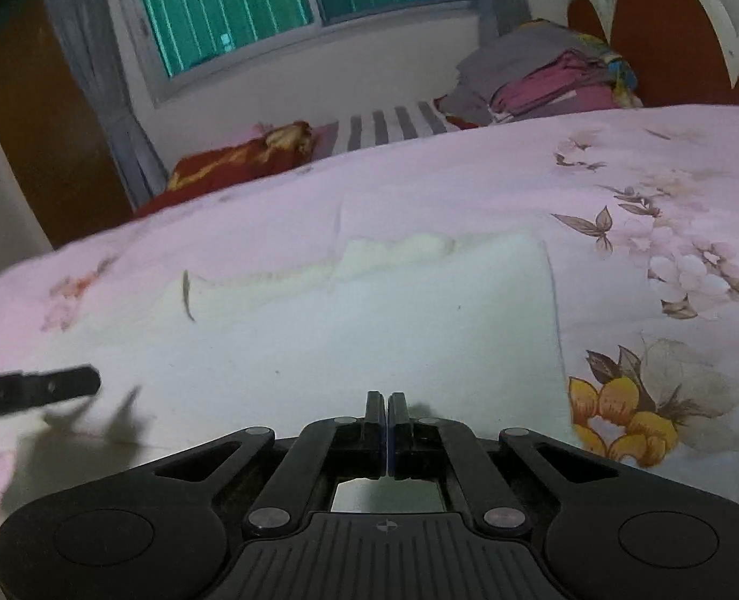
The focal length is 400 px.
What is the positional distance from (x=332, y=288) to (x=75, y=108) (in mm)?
2165

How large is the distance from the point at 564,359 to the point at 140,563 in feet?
0.59

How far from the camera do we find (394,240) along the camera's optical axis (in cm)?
27.6

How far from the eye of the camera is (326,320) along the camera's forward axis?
0.756 ft

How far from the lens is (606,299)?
0.19 m

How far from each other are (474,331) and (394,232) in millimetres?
116

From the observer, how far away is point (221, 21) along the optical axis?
141.6 centimetres

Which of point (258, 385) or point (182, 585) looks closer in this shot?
point (182, 585)

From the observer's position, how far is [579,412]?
0.492ft

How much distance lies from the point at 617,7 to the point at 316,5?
1.23m

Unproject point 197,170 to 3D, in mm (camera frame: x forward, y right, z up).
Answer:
(1263, -609, 453)

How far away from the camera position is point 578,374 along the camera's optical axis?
0.16 m

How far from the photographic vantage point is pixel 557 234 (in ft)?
0.80

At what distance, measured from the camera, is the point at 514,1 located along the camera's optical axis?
4.155 feet

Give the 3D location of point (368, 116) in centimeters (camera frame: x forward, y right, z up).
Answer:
(159.3, -0.9, 79.1)

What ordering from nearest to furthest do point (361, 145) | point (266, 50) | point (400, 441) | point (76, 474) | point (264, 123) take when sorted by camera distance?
point (400, 441) → point (76, 474) → point (361, 145) → point (266, 50) → point (264, 123)

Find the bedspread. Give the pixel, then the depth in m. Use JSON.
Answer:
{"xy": [656, 214], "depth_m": 0.232}

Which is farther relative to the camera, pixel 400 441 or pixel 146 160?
pixel 146 160
